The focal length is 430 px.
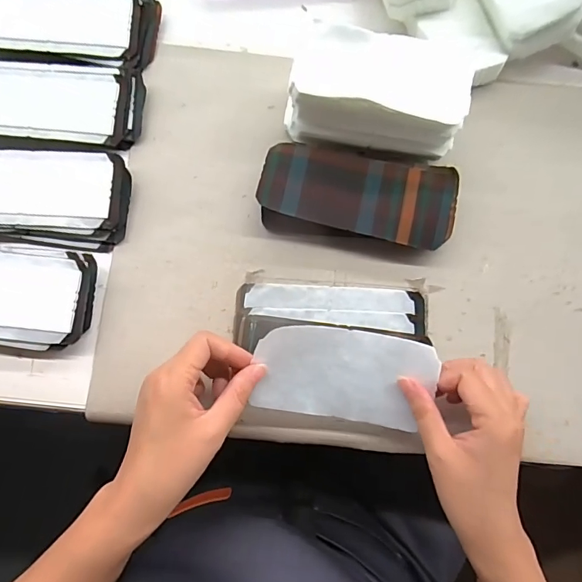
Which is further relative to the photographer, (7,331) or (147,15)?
(147,15)

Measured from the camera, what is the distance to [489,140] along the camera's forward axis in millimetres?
432

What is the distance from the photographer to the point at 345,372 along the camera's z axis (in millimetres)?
339

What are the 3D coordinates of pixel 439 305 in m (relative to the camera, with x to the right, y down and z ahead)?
(0.134, 0.013, 0.388)

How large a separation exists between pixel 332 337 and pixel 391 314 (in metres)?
0.076

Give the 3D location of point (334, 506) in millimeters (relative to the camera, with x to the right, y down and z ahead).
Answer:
(45, 225, 450)

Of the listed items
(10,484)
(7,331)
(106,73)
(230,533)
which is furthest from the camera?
(10,484)

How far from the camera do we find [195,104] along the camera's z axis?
423 mm

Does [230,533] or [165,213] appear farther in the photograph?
[165,213]

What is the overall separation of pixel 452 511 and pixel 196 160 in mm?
363

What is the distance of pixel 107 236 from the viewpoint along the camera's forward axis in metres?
0.386

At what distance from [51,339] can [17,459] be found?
986 mm

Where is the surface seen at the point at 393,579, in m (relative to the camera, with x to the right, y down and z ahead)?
(0.095, 0.267, 0.398)

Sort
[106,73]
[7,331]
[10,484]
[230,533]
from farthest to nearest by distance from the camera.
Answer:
[10,484] > [106,73] > [7,331] > [230,533]

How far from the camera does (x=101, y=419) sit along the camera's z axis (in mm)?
363

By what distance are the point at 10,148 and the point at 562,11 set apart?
51.9 centimetres

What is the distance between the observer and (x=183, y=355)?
11.78 inches

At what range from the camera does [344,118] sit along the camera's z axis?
36.9cm

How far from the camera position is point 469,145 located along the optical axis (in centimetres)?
42.8

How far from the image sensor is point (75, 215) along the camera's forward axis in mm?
379

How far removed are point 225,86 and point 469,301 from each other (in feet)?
1.031

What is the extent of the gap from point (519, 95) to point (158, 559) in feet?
1.715
